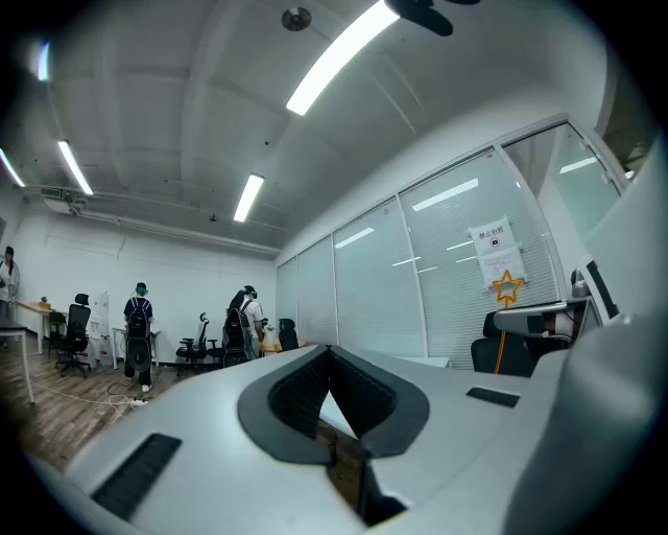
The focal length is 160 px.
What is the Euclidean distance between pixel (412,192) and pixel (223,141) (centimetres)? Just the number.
298
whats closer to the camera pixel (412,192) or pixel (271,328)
pixel (412,192)
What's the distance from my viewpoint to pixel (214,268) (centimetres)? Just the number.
324
